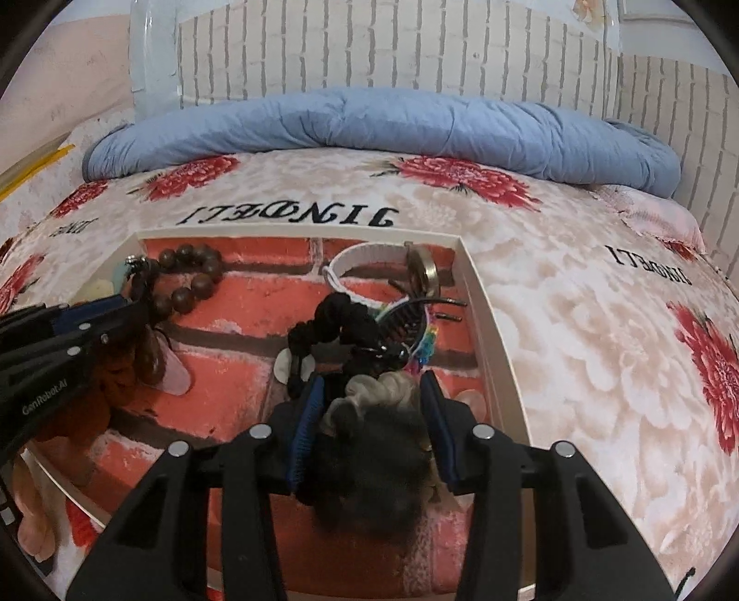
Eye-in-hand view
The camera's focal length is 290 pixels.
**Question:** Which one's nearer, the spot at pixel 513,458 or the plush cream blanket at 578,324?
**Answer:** The spot at pixel 513,458 is closer to the camera.

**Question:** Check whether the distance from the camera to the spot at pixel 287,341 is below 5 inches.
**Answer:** No

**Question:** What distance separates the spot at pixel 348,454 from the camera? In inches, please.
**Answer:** The camera is 3.7 inches from the spot at pixel 348,454.

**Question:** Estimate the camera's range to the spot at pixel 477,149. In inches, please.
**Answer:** Estimated at 20.3 inches.

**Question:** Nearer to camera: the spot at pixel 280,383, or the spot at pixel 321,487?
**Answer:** The spot at pixel 321,487 is closer to the camera.

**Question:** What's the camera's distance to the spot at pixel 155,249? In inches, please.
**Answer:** The spot at pixel 155,249 sits about 8.9 inches away.

